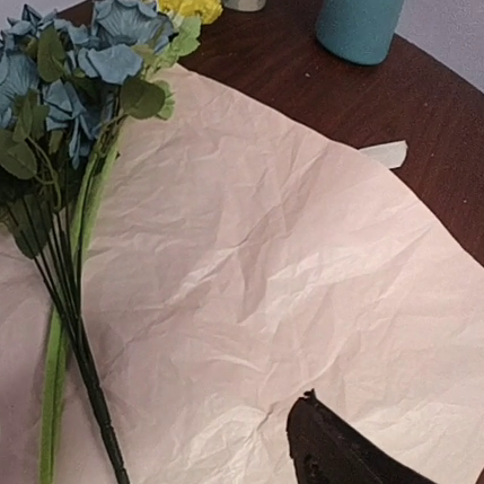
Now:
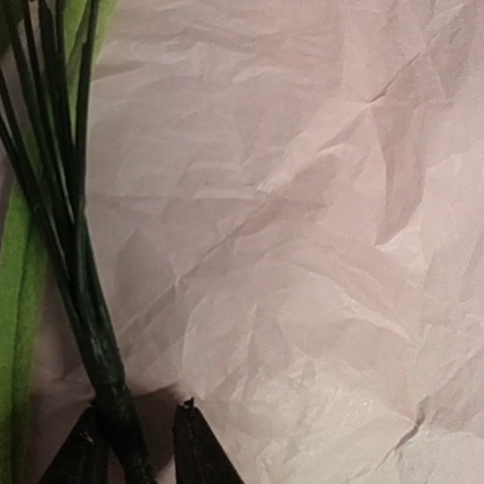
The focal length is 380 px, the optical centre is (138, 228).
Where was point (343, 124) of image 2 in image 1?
[215, 263]
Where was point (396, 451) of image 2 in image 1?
[258, 431]
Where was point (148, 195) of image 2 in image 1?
[113, 310]
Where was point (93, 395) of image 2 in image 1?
[87, 397]
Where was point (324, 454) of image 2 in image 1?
[208, 429]
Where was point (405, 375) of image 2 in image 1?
[258, 389]
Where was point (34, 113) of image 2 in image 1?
[61, 276]
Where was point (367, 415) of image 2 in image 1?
[233, 410]
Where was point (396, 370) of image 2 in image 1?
[251, 386]
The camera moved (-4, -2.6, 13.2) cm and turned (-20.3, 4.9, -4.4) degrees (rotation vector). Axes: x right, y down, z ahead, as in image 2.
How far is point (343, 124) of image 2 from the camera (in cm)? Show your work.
In image 1: (215, 263)
Lens distortion: too large to triangulate
Depth by eye ≈ 11.7 cm
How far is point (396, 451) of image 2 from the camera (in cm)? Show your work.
In image 1: (258, 431)
Lens distortion: too large to triangulate
Depth by eye ≈ 9.1 cm
